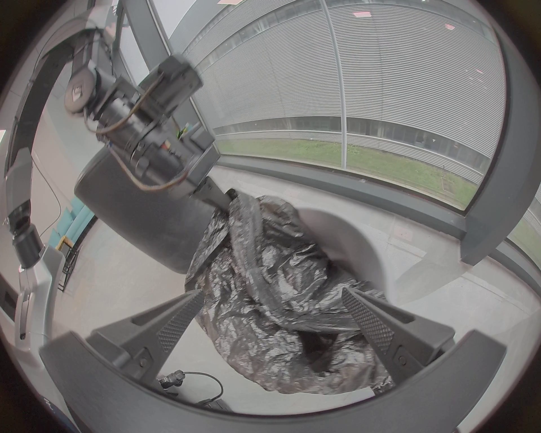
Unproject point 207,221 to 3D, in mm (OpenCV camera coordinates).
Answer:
(-167, 10, 370)

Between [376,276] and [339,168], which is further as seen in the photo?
[339,168]

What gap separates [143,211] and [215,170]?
796 millimetres

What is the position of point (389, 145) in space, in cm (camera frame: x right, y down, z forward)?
(37.0, -22.2, 34.1)

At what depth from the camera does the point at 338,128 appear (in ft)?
1.378

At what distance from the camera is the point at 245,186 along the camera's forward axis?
2.382 feet

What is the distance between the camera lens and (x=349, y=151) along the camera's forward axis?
1.492ft

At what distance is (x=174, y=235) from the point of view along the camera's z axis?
311mm

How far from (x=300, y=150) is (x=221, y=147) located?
2.064 ft

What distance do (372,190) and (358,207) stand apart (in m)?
0.074

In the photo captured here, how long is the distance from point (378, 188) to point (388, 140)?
16.3cm

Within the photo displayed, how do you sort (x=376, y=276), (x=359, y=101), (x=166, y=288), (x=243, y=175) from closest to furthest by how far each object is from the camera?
1. (x=376, y=276)
2. (x=359, y=101)
3. (x=166, y=288)
4. (x=243, y=175)

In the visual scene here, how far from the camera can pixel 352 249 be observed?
183 mm

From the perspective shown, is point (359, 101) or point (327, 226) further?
point (359, 101)

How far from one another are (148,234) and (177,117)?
2.780 ft

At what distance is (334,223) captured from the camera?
193 mm

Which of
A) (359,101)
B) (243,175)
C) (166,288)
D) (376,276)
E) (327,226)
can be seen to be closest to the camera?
(376,276)

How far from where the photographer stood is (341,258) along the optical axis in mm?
208

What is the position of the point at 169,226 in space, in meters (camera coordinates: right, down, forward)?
(-0.232, 0.022, 0.295)

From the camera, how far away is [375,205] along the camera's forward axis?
431 mm

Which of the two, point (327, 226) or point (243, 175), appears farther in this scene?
point (243, 175)

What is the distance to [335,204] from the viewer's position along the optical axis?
493 mm

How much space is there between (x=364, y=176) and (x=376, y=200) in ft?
0.359
